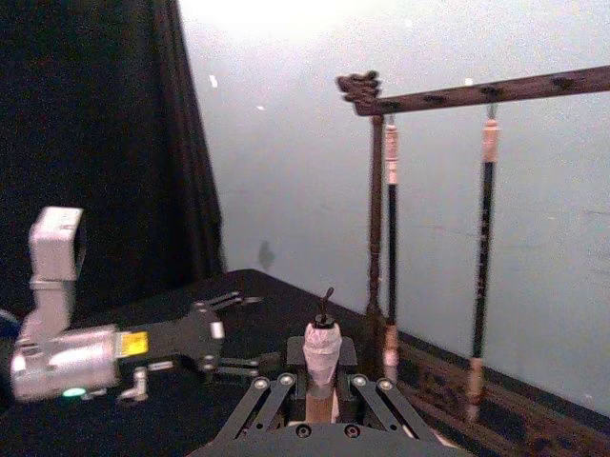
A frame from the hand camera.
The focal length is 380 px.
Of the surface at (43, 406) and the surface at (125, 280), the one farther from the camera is the surface at (125, 280).
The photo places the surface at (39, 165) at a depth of seven hundred sixty-six millimetres.
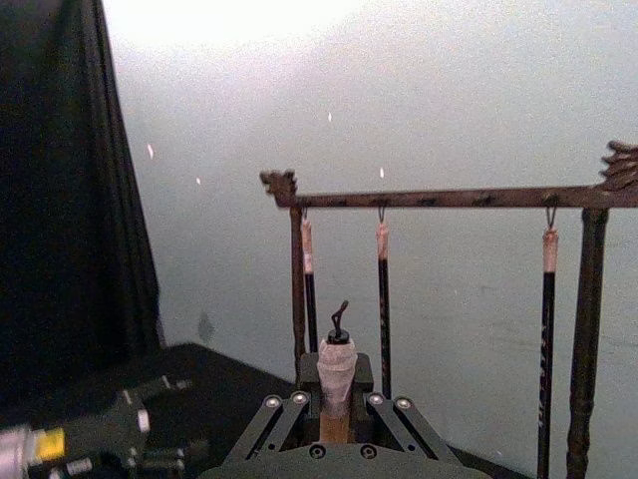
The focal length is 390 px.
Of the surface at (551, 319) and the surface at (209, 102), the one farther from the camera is the surface at (209, 102).
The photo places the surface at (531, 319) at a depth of four hundred twenty-six millimetres.
